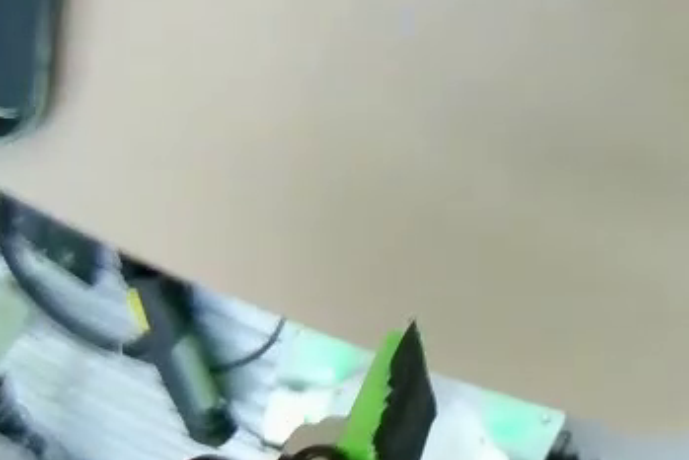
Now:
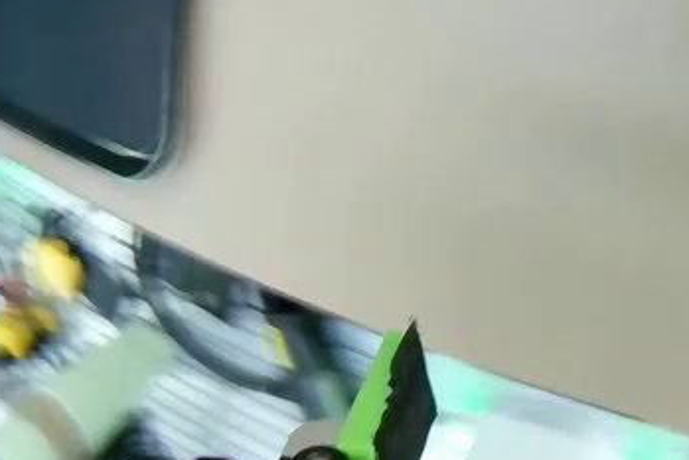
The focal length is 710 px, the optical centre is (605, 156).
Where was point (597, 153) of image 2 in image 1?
[491, 132]
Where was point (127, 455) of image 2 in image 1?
out of view
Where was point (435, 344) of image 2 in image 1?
[312, 321]
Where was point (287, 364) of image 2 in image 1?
[145, 325]
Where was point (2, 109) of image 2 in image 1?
out of view
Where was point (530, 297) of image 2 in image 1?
[413, 276]
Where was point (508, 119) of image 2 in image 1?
[399, 93]
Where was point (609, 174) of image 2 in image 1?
[502, 155]
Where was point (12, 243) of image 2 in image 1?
out of view
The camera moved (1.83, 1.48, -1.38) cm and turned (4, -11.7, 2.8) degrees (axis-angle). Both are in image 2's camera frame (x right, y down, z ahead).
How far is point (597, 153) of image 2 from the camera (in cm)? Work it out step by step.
In image 1: (491, 132)
Lens distortion: small
Corrected for the turn = (491, 132) rotated by (-4, 11.7, -2.8) degrees = (637, 184)
Parallax in x = 637 − 597 = 40 px
Pixels from centre = 637 − 605 = 32 px
Depth = (focal length × move right − pixels from centre × move ahead) ÷ parallax = (710 × 1.83 − 32 × (-1.38)) ÷ 40 = (1299.3 − (-44.16)) ÷ 40 = 1343.46 ÷ 40 = 33.6 cm
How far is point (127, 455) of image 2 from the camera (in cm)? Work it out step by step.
In image 1: out of view, so can't triangulate
Depth by eye ≈ 54.5 cm
